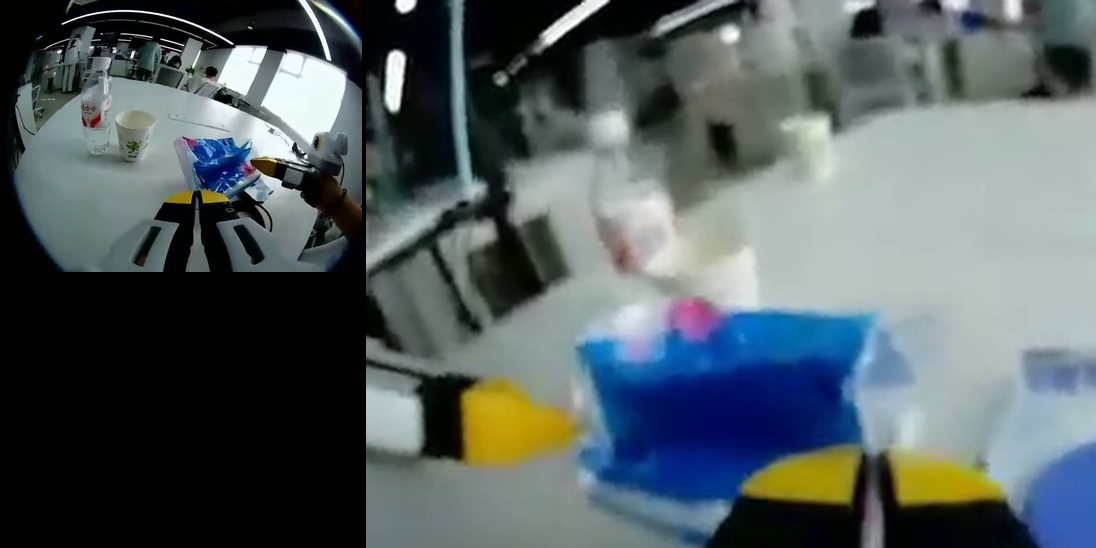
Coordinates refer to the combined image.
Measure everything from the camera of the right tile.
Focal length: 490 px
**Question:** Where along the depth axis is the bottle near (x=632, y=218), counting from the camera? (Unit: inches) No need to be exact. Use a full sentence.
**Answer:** The camera sees the bottle near (x=632, y=218) at a depth of 14 in.

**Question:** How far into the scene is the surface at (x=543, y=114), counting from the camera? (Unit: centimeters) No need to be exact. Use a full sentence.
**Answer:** The estimated depth of the surface at (x=543, y=114) from the camera is 461 cm.

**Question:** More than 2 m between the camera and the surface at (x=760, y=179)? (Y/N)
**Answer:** N

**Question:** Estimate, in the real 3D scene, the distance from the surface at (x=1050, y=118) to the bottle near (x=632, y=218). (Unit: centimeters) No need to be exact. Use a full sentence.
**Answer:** The distance separating the surface at (x=1050, y=118) and the bottle near (x=632, y=218) is roughly 68 cm.

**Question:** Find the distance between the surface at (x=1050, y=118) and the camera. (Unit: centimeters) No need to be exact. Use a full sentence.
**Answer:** Looking through the camera, the surface at (x=1050, y=118) is about 64 cm away.

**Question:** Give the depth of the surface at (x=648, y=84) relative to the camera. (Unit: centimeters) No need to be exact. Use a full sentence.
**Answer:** The z-distance from the camera to the surface at (x=648, y=84) is 479 cm.

